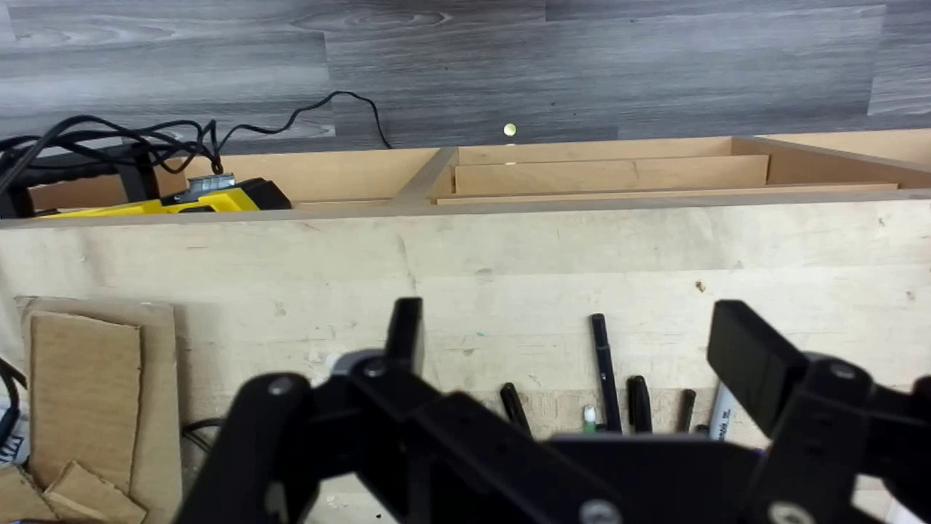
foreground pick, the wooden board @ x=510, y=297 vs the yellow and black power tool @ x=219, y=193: the wooden board
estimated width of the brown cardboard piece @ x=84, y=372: 7.5 centimeters
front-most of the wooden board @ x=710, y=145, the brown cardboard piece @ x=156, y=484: the brown cardboard piece
